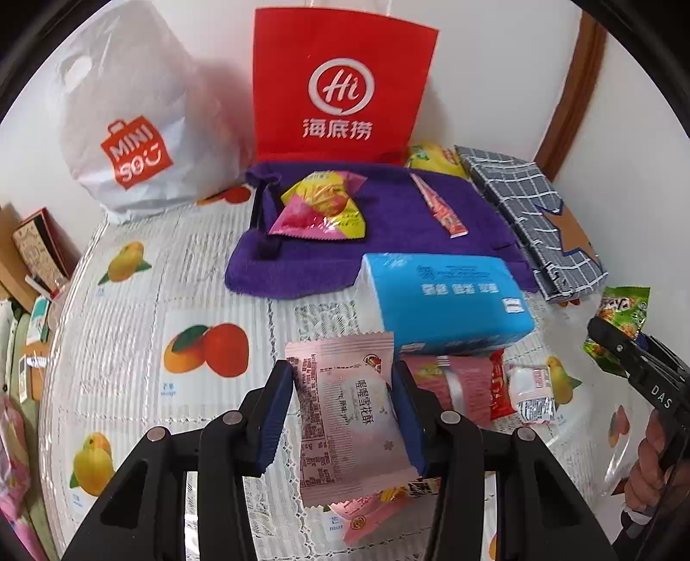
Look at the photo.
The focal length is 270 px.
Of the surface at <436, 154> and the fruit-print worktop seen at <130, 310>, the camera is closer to the fruit-print worktop seen at <130, 310>.
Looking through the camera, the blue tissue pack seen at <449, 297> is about 20 cm away.
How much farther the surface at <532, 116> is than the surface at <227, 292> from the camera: 14 cm.
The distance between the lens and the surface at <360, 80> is 25 cm.
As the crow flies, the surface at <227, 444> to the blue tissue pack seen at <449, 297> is 18 cm.
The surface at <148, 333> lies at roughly 21 cm from the camera.
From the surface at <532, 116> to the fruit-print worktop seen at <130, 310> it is 84 cm.
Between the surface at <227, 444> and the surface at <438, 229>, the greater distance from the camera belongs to the surface at <438, 229>.
